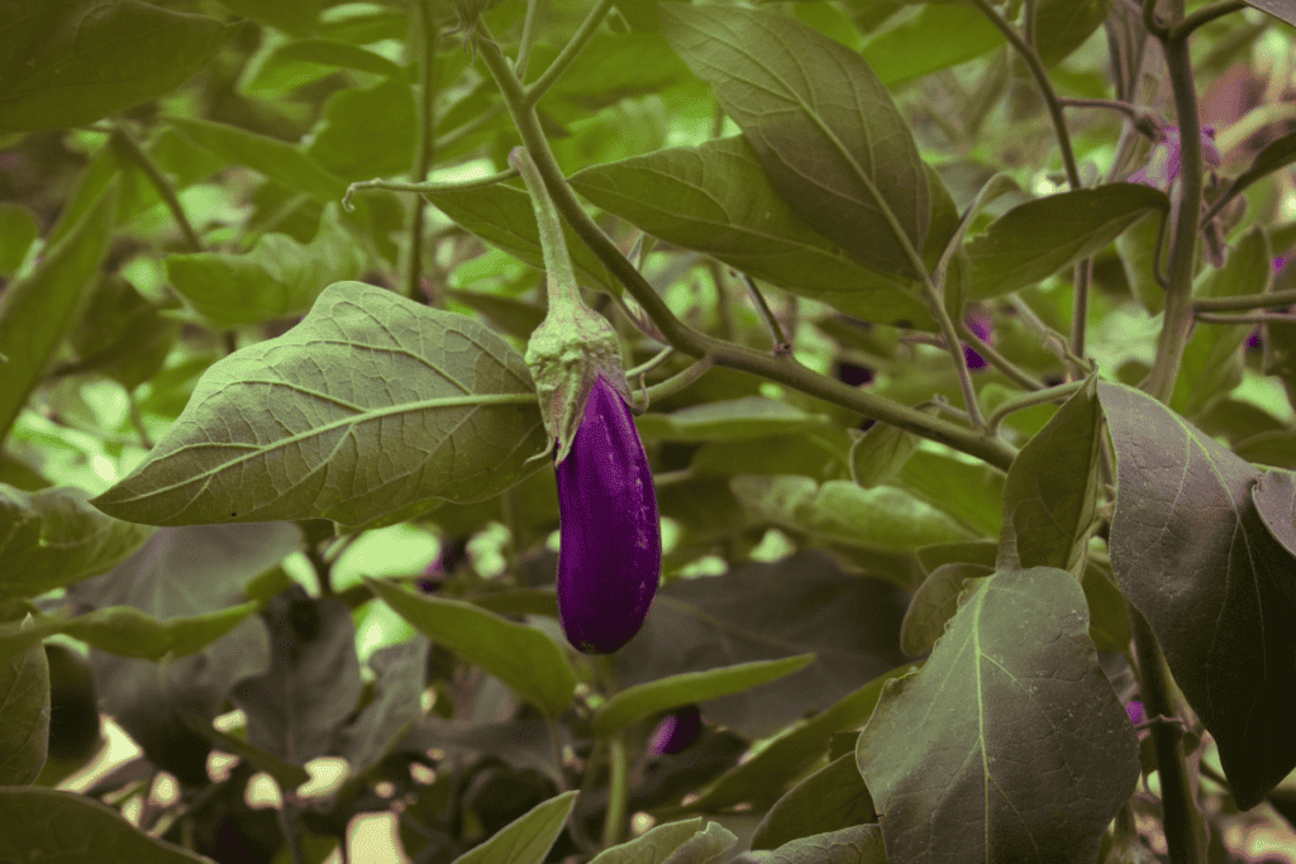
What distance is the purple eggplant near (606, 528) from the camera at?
roughly 0.413 meters

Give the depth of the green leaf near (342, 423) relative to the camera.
roughly 0.413 meters

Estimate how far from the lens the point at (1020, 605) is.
roughly 0.431 meters

